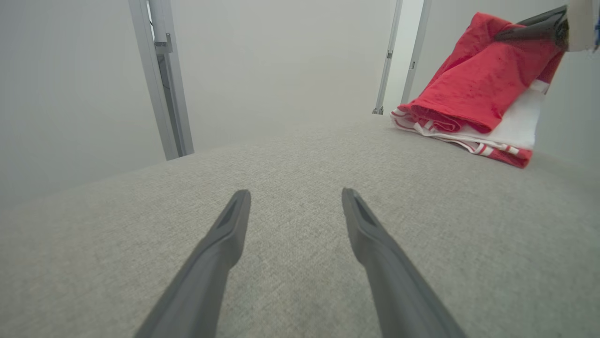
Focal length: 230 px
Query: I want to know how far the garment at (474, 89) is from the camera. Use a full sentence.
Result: The garment at (474, 89) has a depth from the camera of 325mm.
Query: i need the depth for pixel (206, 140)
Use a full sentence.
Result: The distance from the camera to pixel (206, 140) is 575mm.
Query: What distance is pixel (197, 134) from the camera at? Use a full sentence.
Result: The camera is separated from pixel (197, 134) by 554mm.
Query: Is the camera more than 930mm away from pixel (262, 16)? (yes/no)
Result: No.
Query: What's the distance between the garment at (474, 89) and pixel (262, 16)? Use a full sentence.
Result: The garment at (474, 89) and pixel (262, 16) are 491mm apart.
